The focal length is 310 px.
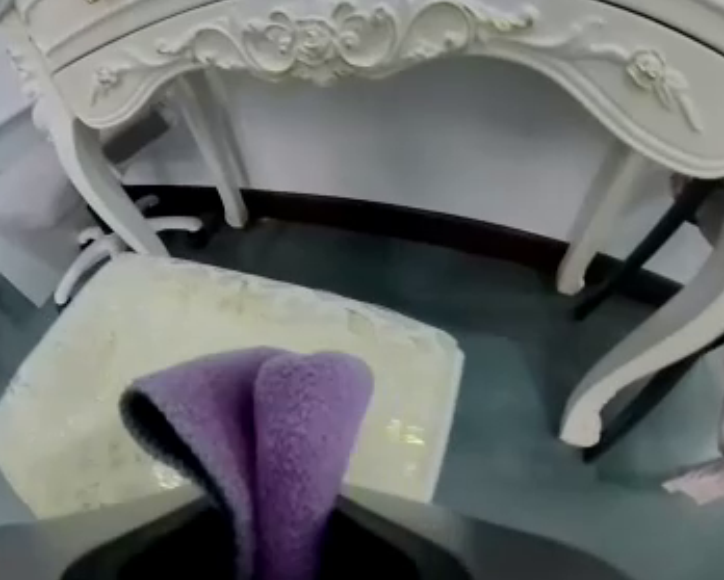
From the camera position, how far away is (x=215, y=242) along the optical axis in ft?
3.075

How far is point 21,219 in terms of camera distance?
40.9 centimetres

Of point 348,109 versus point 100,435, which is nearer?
point 100,435

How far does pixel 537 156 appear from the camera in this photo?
26.21 inches

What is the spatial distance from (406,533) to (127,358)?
8.62 inches

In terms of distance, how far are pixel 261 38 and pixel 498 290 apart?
2.458 ft

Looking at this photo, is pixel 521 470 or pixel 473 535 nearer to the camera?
pixel 473 535

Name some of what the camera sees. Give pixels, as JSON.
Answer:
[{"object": "folded purple fleece cloth", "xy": [269, 429]}]

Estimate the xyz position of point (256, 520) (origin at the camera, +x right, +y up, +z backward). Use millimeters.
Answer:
(-27, -68, -73)

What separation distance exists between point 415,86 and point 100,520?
2.542 feet

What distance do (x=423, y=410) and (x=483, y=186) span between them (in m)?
0.702

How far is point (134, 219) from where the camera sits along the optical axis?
1.717 feet

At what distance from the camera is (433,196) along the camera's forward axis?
814mm

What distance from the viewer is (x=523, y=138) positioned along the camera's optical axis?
64.6 cm

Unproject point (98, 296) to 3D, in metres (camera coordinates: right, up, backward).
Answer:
(-0.237, 0.001, -0.222)

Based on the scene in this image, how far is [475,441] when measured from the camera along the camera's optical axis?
0.582 meters

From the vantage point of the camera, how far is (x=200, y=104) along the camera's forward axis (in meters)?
0.651

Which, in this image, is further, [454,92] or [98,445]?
[454,92]
